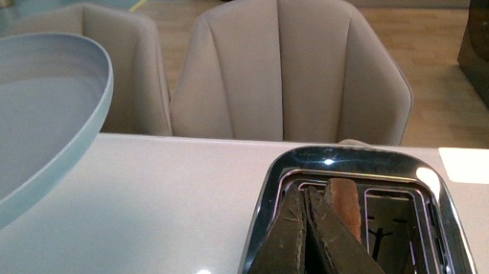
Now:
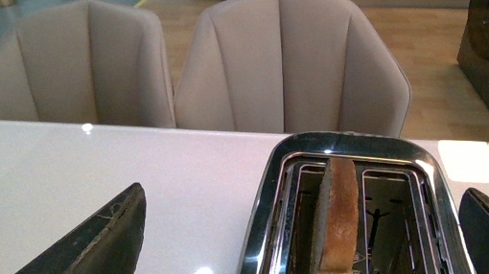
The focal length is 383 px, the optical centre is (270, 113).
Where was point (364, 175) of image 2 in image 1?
[367, 194]
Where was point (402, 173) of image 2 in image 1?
[406, 192]
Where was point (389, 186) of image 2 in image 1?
[393, 205]
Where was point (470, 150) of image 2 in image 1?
[473, 158]
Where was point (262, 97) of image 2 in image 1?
[260, 102]
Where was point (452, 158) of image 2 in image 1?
[455, 166]
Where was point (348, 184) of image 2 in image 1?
[350, 210]
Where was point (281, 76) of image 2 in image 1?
[280, 80]
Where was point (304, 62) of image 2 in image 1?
[303, 67]
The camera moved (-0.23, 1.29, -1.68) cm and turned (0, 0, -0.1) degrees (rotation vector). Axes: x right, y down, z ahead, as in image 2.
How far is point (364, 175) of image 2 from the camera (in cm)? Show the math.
Same point in image 1: (367, 194)
Lens distortion: small
Corrected for the turn = (367, 194) rotated by (0, 0, 0.1) degrees = (367, 194)
Disparity in y = 194 − 175 = 19 px
Pixels from centre = 194 − 113 = 81 px
Depth = (focal length × move down − pixels from centre × move ahead) ÷ disparity = (383 × 1.29 − 81 × (-1.68)) ÷ 19 = (494.07 − (-136.08)) ÷ 19 = 630.15 ÷ 19 = 33.2 cm
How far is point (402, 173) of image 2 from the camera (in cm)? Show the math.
Same point in image 1: (406, 192)
Lens distortion: small
Corrected for the turn = (406, 192) rotated by (0, 0, 0.1) degrees = (406, 192)
Disparity in y = 192 − 173 = 19 px
Pixels from centre = 192 − 113 = 79 px
Depth = (focal length × move down − pixels from centre × move ahead) ÷ disparity = (383 × 1.29 − 79 × (-1.68)) ÷ 19 = (494.07 − (-132.72)) ÷ 19 = 626.79 ÷ 19 = 33.0 cm
